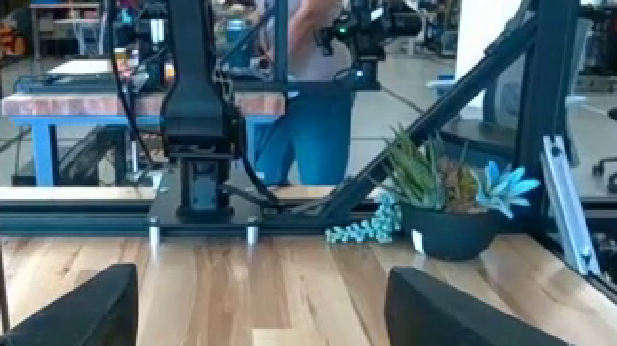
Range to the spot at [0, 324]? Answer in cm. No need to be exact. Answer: 48 centimeters
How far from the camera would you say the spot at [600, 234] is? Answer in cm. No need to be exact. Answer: 73 centimeters
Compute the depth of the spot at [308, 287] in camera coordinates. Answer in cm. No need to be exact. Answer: 58 centimeters
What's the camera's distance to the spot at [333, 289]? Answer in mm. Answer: 576 millimeters
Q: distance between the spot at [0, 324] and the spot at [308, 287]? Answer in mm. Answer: 272 millimeters
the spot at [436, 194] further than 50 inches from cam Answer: No
